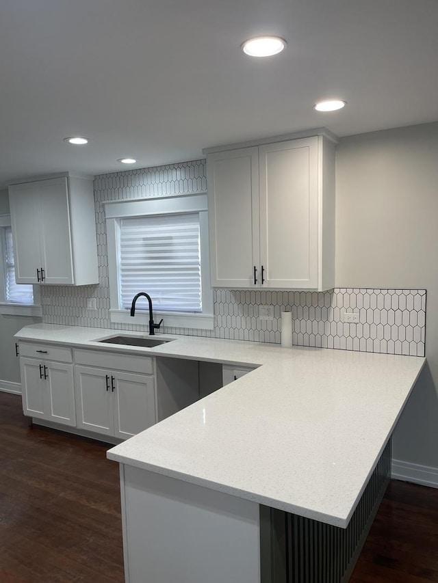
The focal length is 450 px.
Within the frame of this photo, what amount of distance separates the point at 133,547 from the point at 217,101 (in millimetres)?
1988

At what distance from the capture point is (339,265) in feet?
10.2

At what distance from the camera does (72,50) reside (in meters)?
1.64

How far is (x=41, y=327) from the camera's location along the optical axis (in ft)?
14.8

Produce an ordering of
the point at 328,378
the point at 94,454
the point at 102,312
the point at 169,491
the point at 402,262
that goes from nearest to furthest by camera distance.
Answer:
the point at 169,491, the point at 328,378, the point at 402,262, the point at 94,454, the point at 102,312

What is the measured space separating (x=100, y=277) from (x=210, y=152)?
1846 millimetres

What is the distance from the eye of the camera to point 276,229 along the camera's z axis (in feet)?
9.68

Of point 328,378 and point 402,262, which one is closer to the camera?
point 328,378

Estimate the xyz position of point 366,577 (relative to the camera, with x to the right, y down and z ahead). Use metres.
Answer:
(0.71, 1.38, 2.14)

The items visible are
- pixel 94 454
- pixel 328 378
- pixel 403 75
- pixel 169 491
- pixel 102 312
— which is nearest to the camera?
pixel 169 491

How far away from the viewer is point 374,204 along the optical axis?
2.95 meters

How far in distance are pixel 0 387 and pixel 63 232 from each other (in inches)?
96.4

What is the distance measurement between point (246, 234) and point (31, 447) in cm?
251

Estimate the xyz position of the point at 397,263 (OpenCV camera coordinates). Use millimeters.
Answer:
(1168, -183, 2908)

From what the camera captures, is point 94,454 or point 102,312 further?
point 102,312

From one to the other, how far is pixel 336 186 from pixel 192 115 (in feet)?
3.85

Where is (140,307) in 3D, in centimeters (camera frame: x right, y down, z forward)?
(-73, 15, 413)

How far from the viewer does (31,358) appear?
407 centimetres

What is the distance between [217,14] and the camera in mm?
1407

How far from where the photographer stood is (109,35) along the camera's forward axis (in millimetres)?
1521

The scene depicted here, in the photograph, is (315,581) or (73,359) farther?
(73,359)

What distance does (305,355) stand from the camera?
117 inches

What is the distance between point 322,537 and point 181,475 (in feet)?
2.36
